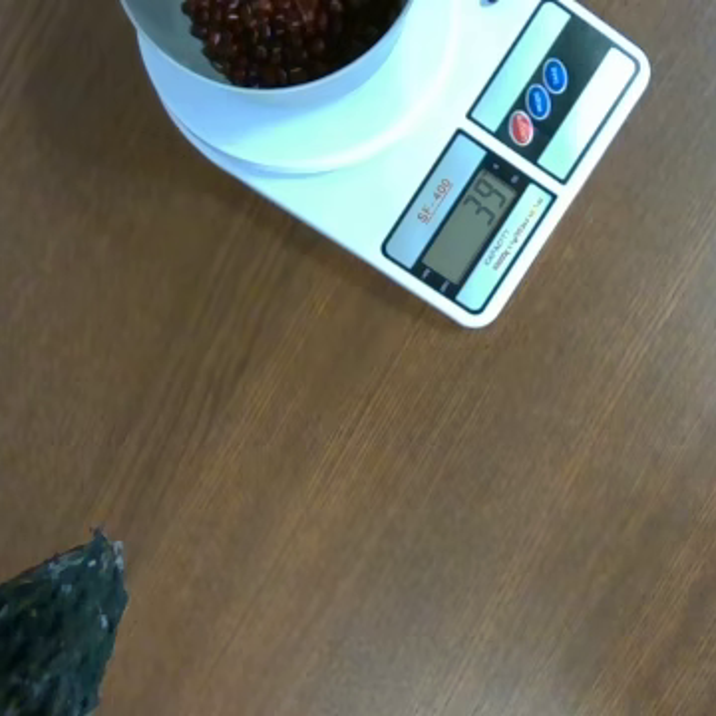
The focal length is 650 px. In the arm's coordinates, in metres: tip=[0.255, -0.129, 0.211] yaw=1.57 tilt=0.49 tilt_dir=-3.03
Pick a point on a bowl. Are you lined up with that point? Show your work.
Bowl: pixel (335, 86)
Where the gripper would land: (459, 441)
Offset right in the image ≈ -0.047 m
Offset up in the image ≈ 0.142 m
Image right, in the arm's axes = (cos(yaw), sin(yaw)) = (cos(1.57), sin(1.57)) = (0.001, 1.000)
Image up, in the arm's axes = (-sin(yaw), cos(yaw)) = (-1.000, 0.001)
Move = offset right * image right + offset up * image up = -0.047 * (0.001, 1.000) + 0.142 * (-1.000, 0.001) = (-0.142, -0.047) m
New position = tip + move = (0.255, -0.129) + (-0.142, -0.047) = (0.113, -0.176) m
Length of the move = sqrt((-0.142)^2 + (-0.047)^2) = 0.150 m
Lined up (within 0.02 m)? 0.150 >= 0.02, so no
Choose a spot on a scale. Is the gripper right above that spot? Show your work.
Scale: pixel (430, 168)
Where the gripper would land: (459, 441)
Offset right in the image ≈ -0.014 m
Offset up in the image ≈ 0.126 m
Image right, in the arm's axes = (cos(yaw), sin(yaw)) = (cos(1.57), sin(1.57)) = (0.001, 1.000)
Image up, in the arm's axes = (-sin(yaw), cos(yaw)) = (-1.000, 0.001)
Move = offset right * image right + offset up * image up = -0.014 * (0.001, 1.000) + 0.126 * (-1.000, 0.001) = (-0.126, -0.014) m
New position = tip + move = (0.255, -0.129) + (-0.126, -0.014) = (0.129, -0.143) m
Length of the move = sqrt((-0.126)^2 + (-0.014)^2) = 0.127 m
Lined up (within 0.02 m)? 0.127 >= 0.02, so no
